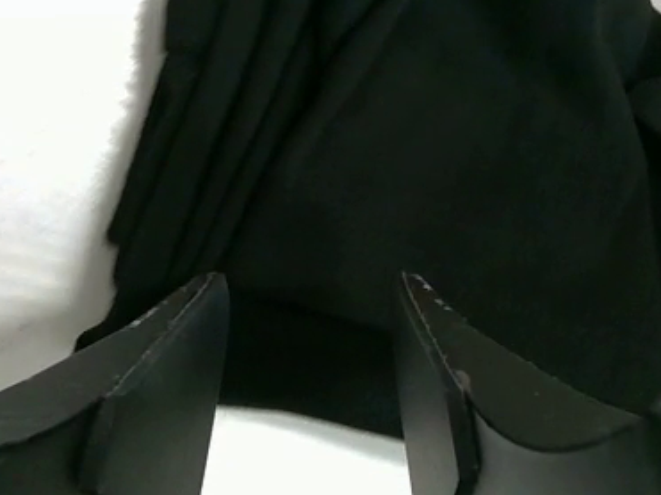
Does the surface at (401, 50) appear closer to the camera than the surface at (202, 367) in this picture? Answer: no
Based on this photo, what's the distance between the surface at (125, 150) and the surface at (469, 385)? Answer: 0.096 metres
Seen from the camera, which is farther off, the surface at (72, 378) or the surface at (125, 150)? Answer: the surface at (125, 150)
